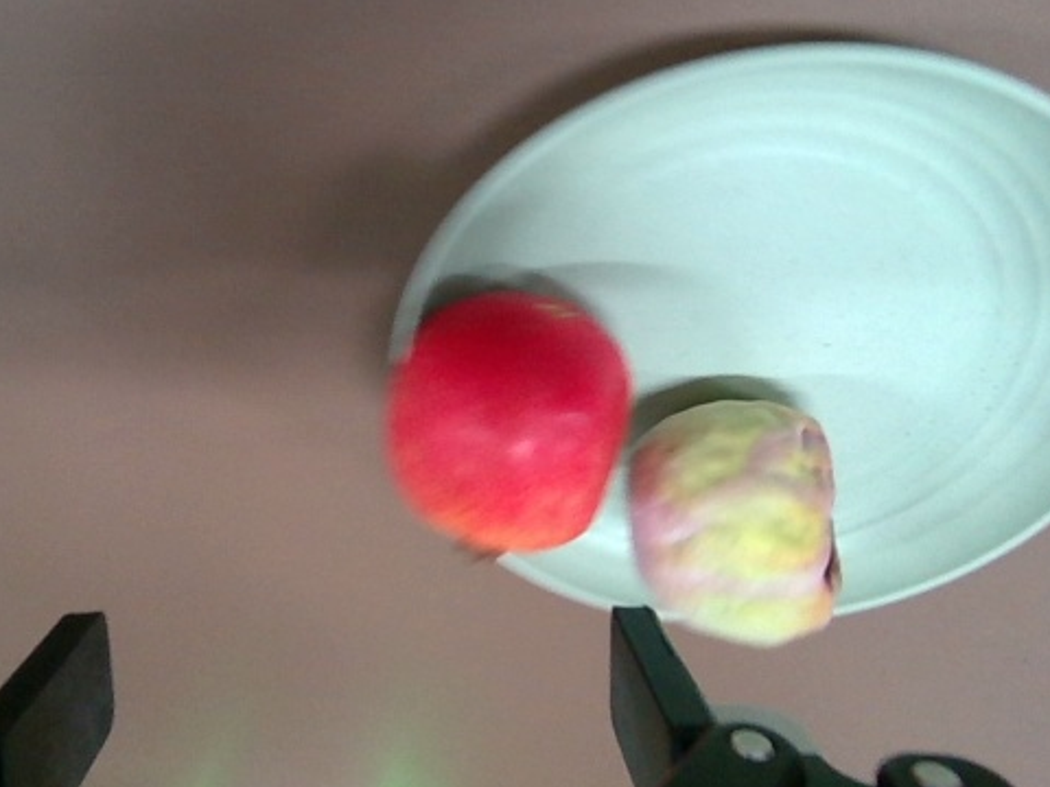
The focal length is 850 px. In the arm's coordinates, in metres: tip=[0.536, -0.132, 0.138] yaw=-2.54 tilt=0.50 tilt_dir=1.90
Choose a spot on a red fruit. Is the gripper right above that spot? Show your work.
Red fruit: pixel (510, 388)
Going straight down, the gripper lands at: (436, 278)
Error right in the picture ≈ 0.026 m
Error up in the picture ≈ -0.010 m
Picture right, in the arm's axes = (cos(yaw), sin(yaw)) = (cos(-2.54), sin(-2.54)) = (-0.824, -0.566)
Picture up, in the arm's axes = (-sin(yaw), cos(yaw)) = (0.566, -0.824)
Move = error right × picture right + error up × picture up = 0.026 × (-0.824, -0.566) + (-0.010) × (0.566, -0.824) = (-0.027, -0.006) m
Goal = tip + move = (0.536, -0.132) + (-0.027, -0.006) = (0.509, -0.138) m
Length of the move = √((-0.027)² + (-0.006)²) = 0.028 m
Lined up (within 0.02 m)? 0.028 ≥ 0.02, so no
